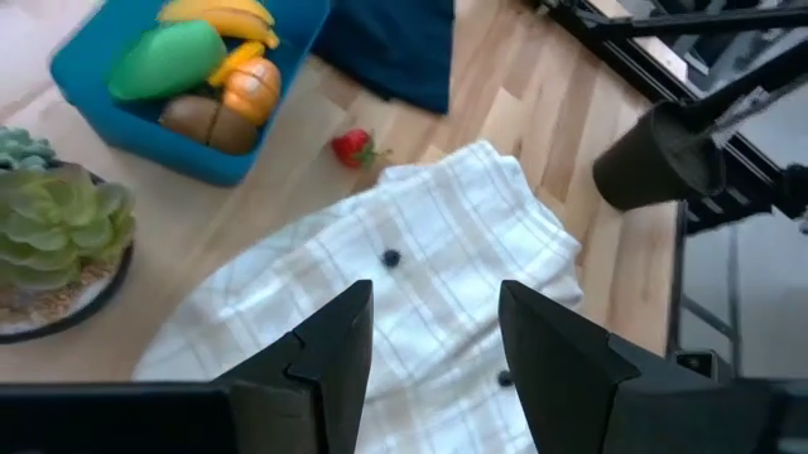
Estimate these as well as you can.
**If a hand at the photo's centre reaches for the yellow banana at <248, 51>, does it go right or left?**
left

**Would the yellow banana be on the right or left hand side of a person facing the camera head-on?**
right

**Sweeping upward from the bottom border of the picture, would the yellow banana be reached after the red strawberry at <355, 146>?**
yes

